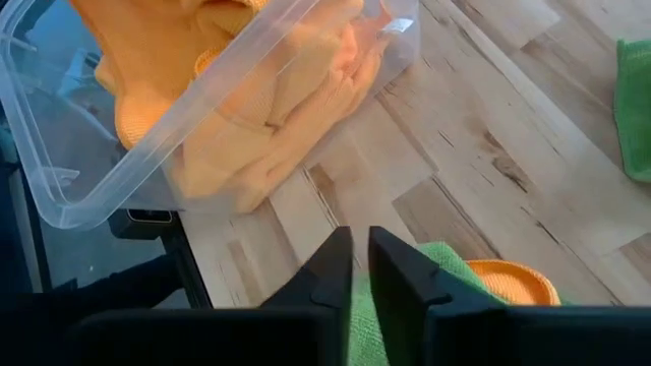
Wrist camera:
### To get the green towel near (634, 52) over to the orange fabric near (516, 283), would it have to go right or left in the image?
Left

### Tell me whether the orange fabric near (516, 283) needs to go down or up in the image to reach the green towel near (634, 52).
Up

